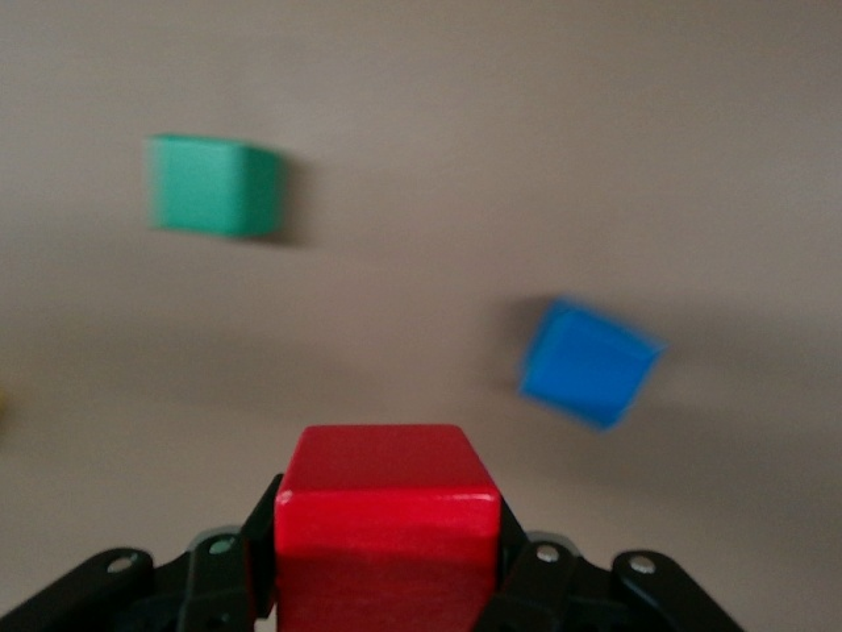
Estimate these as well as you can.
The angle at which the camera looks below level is 74 degrees.
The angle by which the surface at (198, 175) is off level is 3 degrees.
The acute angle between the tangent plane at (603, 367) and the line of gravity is 88 degrees.
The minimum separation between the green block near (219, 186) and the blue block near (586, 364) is 16.4 cm.
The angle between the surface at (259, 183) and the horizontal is 88 degrees.
